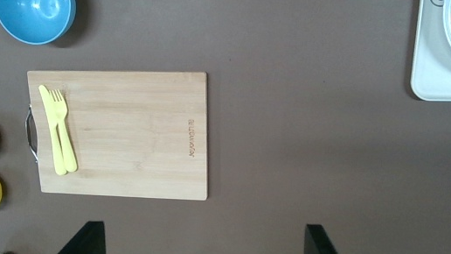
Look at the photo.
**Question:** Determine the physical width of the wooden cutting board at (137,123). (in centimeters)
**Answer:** 32.5 cm

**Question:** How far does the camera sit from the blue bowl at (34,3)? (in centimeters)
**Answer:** 58.3 cm

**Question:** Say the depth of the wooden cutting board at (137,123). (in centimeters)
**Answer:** 61.7 cm

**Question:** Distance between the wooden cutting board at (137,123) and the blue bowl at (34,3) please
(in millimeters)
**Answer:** 272 mm

